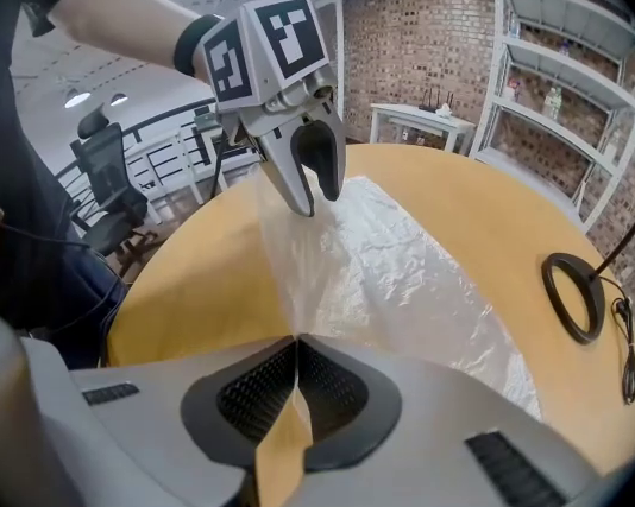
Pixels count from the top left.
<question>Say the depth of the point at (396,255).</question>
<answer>Looks like 18.5 centimeters.</answer>
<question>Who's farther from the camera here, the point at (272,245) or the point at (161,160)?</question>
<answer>My answer is the point at (161,160).</answer>
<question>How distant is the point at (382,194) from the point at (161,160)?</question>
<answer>Roughly 263.3 centimeters in a straight line.</answer>
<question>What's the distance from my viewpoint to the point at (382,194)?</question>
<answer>Around 26.2 centimeters.</answer>
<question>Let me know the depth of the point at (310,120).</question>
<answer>15.2 centimeters.</answer>
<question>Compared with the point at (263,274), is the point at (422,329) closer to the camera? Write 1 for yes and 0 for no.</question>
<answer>1</answer>
